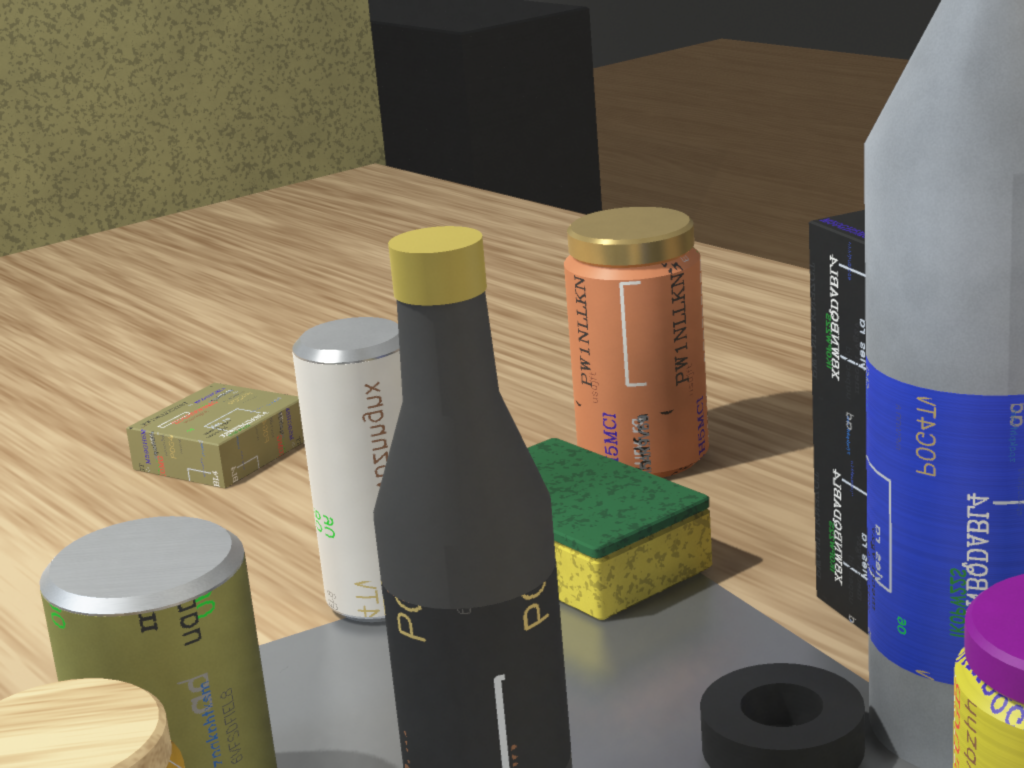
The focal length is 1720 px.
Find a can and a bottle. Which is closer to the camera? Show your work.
Can: pixel (348, 449), depth ≈ 76.1 cm
Bottle: pixel (465, 534), depth ≈ 55.0 cm
Depths: 55.0 < 76.1
Closer: bottle
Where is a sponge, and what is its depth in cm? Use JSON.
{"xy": [619, 529], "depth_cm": 78.0}
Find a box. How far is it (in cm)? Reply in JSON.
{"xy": [216, 435], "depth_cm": 95.9}
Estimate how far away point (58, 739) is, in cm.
53.1
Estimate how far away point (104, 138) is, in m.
1.490
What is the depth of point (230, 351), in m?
1.177
